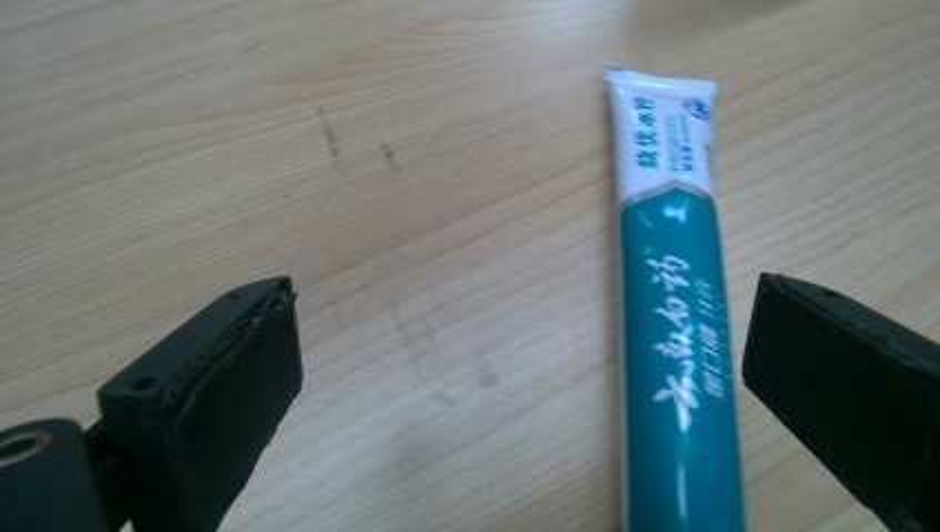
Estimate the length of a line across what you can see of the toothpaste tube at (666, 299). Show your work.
Actual span: about 3.1 cm
Endpoints: (622, 301), (726, 297)
Apparent span = sqrt((726 - 622)^2 + (301 - 297)^2) = 104 px
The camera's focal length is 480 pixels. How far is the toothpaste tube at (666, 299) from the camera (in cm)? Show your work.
Depth = focal length * actual span / apparent span = 480 * 3.1 / 104 = 14.3 cm
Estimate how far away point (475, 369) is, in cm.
16.1
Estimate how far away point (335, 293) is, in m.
0.175
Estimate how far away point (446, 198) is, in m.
0.191
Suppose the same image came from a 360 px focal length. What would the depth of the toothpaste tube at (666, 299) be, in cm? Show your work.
Depth = focal length * actual span / apparent span = 360 * 3.1 / 104 = 10.7 cm
